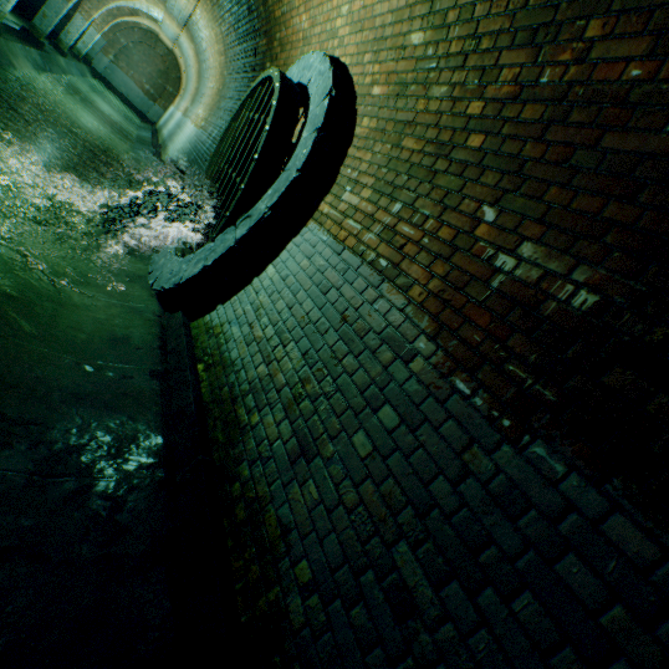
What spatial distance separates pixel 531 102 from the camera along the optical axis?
2.12 meters

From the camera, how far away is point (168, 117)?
22932 millimetres

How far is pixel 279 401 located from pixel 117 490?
1083 millimetres

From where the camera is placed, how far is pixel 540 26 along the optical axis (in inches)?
83.6

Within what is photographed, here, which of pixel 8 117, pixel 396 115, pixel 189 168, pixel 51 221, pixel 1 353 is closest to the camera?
pixel 1 353

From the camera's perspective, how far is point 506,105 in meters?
2.26

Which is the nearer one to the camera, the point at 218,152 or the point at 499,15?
the point at 499,15

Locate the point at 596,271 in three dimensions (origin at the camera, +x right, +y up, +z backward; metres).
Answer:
(1.04, 0.25, -1.57)

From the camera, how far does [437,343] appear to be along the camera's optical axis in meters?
1.95

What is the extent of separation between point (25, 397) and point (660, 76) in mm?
3816

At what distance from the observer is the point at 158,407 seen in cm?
312

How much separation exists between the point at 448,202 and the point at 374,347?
100 centimetres

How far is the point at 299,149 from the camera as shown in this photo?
12.7 ft

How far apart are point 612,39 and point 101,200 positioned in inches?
303

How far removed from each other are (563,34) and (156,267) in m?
4.74

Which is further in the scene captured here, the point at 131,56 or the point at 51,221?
the point at 131,56

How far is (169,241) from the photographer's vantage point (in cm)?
547

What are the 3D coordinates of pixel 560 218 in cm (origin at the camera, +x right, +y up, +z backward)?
(102, 52, -179)

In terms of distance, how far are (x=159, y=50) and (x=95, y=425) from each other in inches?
1257

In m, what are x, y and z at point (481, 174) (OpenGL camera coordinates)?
(0.84, 0.91, -2.27)

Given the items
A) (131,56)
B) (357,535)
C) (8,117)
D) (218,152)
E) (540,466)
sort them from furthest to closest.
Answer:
1. (131,56)
2. (8,117)
3. (218,152)
4. (357,535)
5. (540,466)

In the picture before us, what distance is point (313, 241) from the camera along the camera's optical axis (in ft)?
11.0

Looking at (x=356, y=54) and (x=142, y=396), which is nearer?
(x=142, y=396)
